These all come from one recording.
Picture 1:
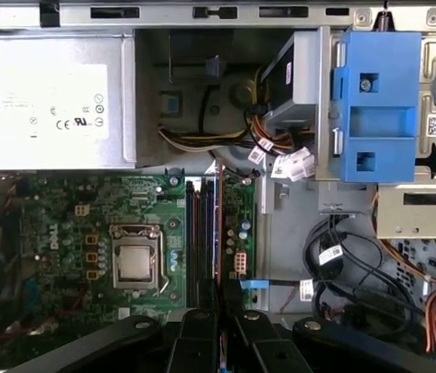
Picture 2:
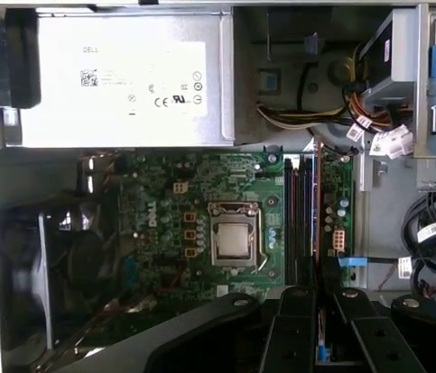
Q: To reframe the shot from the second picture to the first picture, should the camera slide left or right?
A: Right.
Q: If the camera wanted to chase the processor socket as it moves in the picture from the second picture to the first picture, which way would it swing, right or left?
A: Left.
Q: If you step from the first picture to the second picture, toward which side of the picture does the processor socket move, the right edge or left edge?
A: Right edge.
